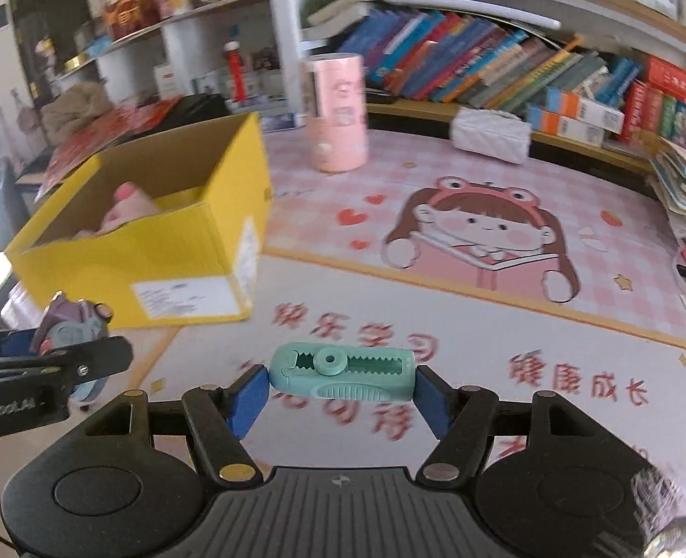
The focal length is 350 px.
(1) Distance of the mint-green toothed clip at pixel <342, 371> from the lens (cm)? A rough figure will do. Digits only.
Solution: 14
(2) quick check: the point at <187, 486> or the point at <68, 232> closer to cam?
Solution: point at <187, 486>
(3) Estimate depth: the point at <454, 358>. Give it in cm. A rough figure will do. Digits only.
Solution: 24
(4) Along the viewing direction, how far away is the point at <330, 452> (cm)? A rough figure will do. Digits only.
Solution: 20
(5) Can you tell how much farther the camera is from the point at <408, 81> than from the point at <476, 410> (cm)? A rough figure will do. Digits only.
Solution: 50
